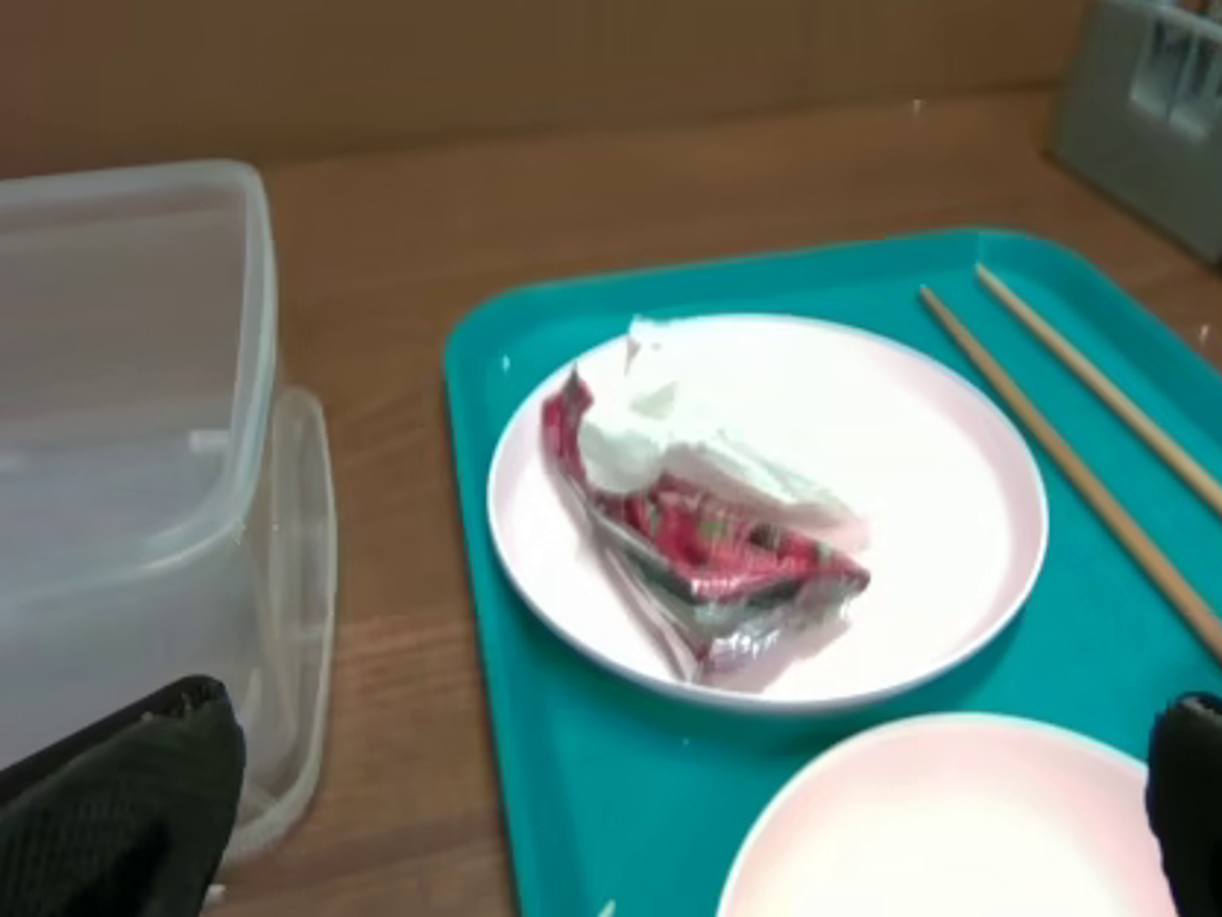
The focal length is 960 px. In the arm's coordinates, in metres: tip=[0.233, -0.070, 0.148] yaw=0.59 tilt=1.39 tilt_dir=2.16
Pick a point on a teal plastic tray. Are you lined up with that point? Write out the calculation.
Teal plastic tray: pixel (643, 774)
Spot straight below the gripper: below the picture
Error right in the picture ≈ -0.009 m
Error up in the picture ≈ 0.089 m
Picture right, in the arm's axes = (cos(yaw), sin(yaw)) = (cos(0.59), sin(0.59)) = (0.831, 0.556)
Picture up, in the arm's axes = (-sin(yaw), cos(yaw)) = (-0.556, 0.831)
Move = error right × picture right + error up × picture up = -0.009 × (0.831, 0.556) + 0.089 × (-0.556, 0.831) = (-0.057, 0.069) m
Target = tip + move = (0.233, -0.070) + (-0.057, 0.069) = (0.176, -0.001) m
Length of the move = √((-0.057)² + 0.069²) = 0.089 m
Lined up (within 0.02 m)? 0.089 ≥ 0.02, so no
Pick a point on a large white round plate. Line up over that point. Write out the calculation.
Large white round plate: pixel (927, 464)
Spot straight below the gripper: below the picture
Error right in the picture ≈ 0.088 m
Error up in the picture ≈ 0.208 m
Picture right, in the arm's axes = (cos(yaw), sin(yaw)) = (cos(0.59), sin(0.59)) = (0.831, 0.556)
Picture up, in the arm's axes = (-sin(yaw), cos(yaw)) = (-0.556, 0.831)
Move = error right × picture right + error up × picture up = 0.088 × (0.831, 0.556) + 0.208 × (-0.556, 0.831) = (-0.043, 0.222) m
Target = tip + move = (0.233, -0.070) + (-0.043, 0.222) = (0.190, 0.152) m
Length of the move = √((-0.043)² + 0.222²) = 0.226 m
Already lined up (within 0.02 m)? 0.226 ≥ 0.02, so no
